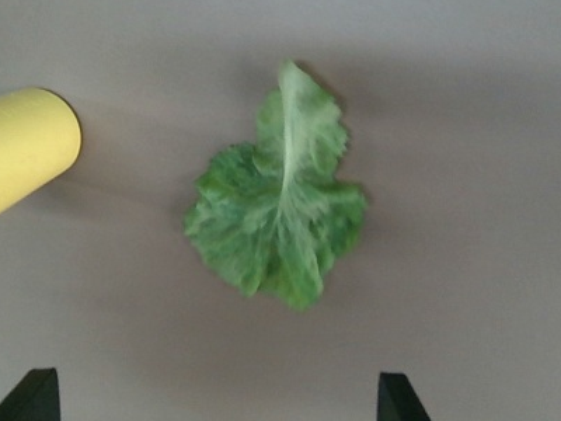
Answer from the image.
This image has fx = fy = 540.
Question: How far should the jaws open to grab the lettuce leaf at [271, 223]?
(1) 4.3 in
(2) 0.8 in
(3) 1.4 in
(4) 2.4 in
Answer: (1) 4.3 in

